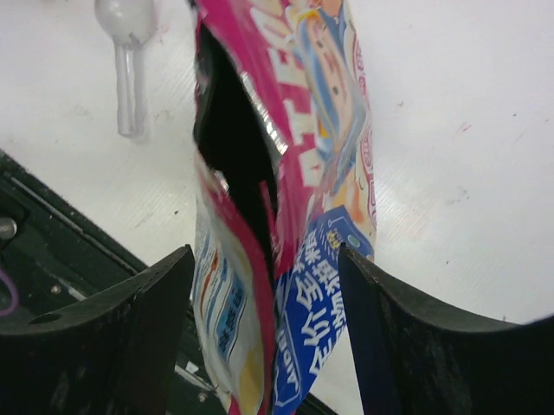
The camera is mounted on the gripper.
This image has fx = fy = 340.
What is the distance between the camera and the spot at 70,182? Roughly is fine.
About 0.43 m.
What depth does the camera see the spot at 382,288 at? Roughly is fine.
About 0.10 m.
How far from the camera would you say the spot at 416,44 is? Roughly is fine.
About 0.41 m.
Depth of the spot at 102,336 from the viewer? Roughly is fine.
About 0.07 m.
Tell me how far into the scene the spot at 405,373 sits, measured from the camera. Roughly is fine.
About 0.07 m.
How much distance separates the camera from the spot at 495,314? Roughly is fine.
About 0.43 m.
